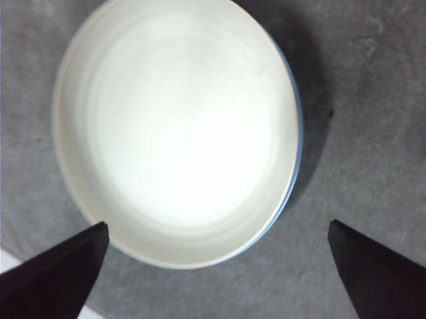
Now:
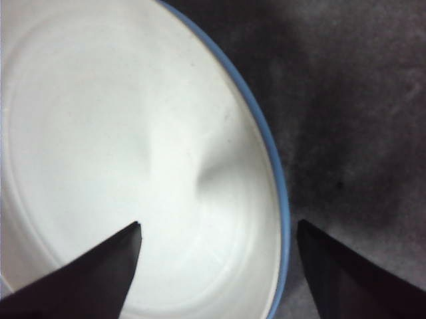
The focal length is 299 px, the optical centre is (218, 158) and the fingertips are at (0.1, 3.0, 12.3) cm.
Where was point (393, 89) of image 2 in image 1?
[359, 51]
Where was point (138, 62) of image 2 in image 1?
[203, 42]
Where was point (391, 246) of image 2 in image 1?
[364, 148]
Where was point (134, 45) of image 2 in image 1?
[203, 31]
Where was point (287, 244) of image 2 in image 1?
[300, 154]
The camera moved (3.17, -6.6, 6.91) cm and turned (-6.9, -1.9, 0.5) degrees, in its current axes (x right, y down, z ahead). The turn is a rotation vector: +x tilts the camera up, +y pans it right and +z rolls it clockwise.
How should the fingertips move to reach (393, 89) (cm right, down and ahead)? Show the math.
Match in image 1: (359, 51)
Lens distortion: small
With the camera's turn undone = (359, 51) rotated by (6.9, 1.9, -0.5) degrees = (378, 5)
Parallax in y = 5 - 89 = -84 px
Pixels from centre = 5 - 158 = -153 px
Depth = (focal length · move down - pixels from centre · move ahead) / parallax = (299 · (-6.6) - (-153) · 6.91) / (-84) = (-1973.4 - (-1057.23)) / (-84) = -916.17 / (-84) = 10.9 cm
Right of the camera = (x - centre x) · depth / focal length = (393 - 218) · 10.9 / 299 = 6.4 cm
Down from the camera = (y - centre y) · depth / focal length = (89 - 158) · 10.9 / 299 = -2.5 cm
From the fingertips = (right, down, depth) - fingertips = (6.4, -2.5, 10.9) - (0.1, 3.0, 12.3) = (6.3, -5.5, -1.4) cm
Would closing now pinch that exact spot? no
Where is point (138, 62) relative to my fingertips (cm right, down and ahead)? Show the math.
Match in image 1: (203, 42)
Lens distortion: small
With the camera's turn undone = (203, 42) rotated by (6.9, 1.9, -0.5) degrees = (211, -1)
Parallax in x = 211 - 138 = 73 px
Pixels from centre = 211 - 218 = -7 px
Depth = (focal length · move right - pixels from centre · move ahead) / parallax = (299 · 3.17 - (-7) · 6.91) / 73 = (947.83 - (-48.37)) / 73 = 996.2 / 73 = 13.6 cm
Right of the camera = (x - centre x) · depth / focal length = (138 - 218) · 13.6 / 299 = -3.6 cm
Down from the camera = (y - centre y) · depth / focal length = (62 - 158) · 13.6 / 299 = -4.4 cm
From the fingertips = (right, down, depth) - fingertips = (-3.6, -4.4, 13.6) - (0.1, 3.0, 12.3) = (-3.7, -7.4, 1.3) cm
Would closing now pinch that exact spot? no
